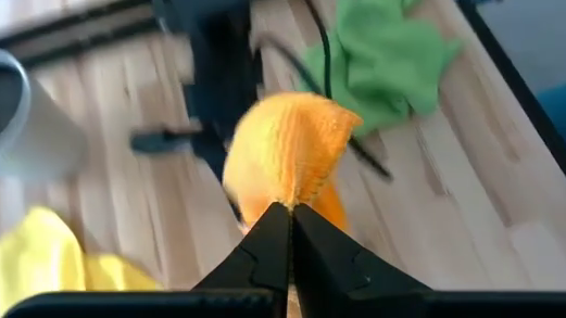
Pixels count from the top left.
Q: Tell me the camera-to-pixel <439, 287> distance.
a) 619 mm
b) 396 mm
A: b
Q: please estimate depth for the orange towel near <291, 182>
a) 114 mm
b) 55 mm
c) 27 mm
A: a
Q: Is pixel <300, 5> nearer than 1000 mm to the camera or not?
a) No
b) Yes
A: b
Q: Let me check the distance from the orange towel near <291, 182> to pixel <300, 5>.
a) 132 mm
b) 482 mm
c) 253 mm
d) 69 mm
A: b
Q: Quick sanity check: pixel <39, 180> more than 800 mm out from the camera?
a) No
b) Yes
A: a
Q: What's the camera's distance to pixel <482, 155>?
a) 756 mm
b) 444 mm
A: b
